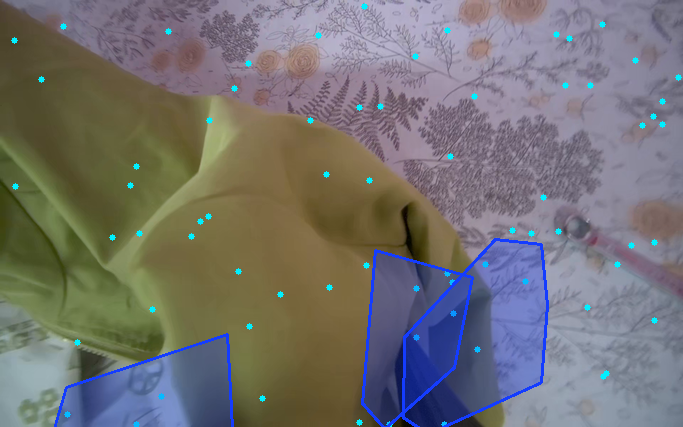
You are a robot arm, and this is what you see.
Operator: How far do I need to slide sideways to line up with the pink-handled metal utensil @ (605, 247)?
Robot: 204 millimeters to the right
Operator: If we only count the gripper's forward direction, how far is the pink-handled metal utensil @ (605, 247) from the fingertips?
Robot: 85 millimeters
